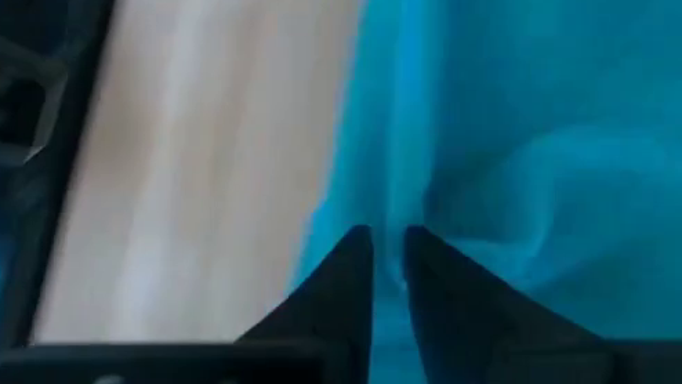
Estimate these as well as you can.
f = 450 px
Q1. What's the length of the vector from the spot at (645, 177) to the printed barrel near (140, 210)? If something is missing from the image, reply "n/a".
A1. n/a

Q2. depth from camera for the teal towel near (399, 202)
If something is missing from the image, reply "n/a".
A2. The depth of the teal towel near (399, 202) is 13.9 centimetres.

